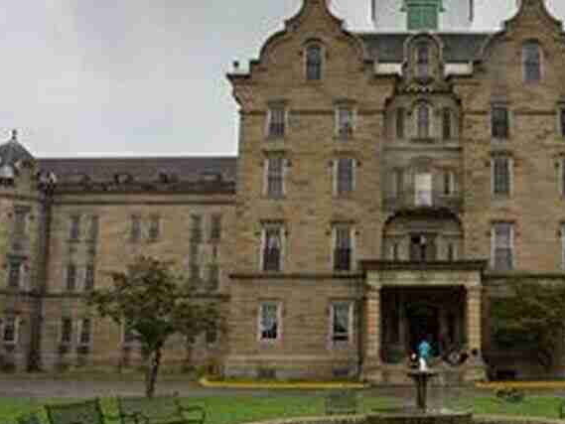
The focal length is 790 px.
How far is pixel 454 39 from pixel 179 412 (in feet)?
136

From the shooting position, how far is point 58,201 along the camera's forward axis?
64603 millimetres

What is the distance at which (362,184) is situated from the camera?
44.0m

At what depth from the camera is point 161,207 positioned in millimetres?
63605

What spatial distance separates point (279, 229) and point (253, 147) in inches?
194

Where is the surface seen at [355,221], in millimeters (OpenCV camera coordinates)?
(4117, 540, 43709)

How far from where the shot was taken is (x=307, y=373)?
42083 mm

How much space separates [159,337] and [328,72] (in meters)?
20.3

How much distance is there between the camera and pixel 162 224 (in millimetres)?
63340

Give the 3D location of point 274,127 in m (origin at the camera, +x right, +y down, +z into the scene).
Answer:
(-0.34, -4.81, 45.55)

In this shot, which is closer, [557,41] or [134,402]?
[134,402]

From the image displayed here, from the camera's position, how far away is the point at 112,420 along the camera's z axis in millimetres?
19048

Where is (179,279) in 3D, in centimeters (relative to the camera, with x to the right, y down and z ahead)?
(-696, 469, 5716)

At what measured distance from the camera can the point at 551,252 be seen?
1637 inches

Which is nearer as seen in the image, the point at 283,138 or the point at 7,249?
the point at 283,138

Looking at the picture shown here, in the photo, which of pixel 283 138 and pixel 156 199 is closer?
pixel 283 138

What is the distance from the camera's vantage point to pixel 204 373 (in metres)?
51.6

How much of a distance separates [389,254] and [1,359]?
31391 millimetres

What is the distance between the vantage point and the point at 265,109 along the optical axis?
150 ft

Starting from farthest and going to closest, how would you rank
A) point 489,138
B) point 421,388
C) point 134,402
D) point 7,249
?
1. point 7,249
2. point 489,138
3. point 134,402
4. point 421,388

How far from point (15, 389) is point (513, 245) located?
82.9 ft

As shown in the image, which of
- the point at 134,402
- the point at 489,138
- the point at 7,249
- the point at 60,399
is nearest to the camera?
the point at 134,402

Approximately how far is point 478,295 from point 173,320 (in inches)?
605
